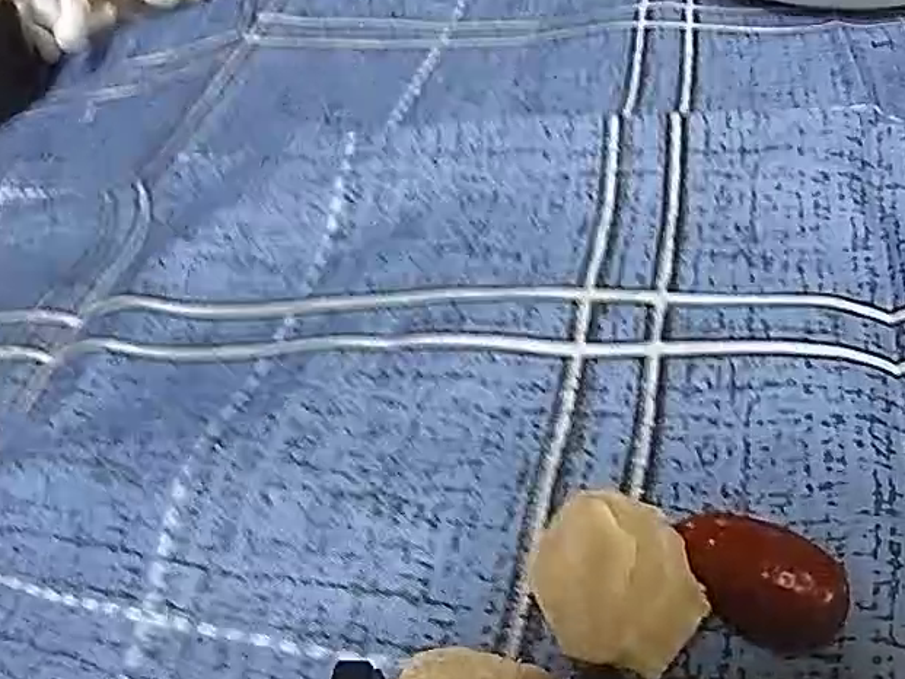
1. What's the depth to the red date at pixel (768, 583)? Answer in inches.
4.8 in.
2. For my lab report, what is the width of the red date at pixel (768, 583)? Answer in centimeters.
1.7 cm.
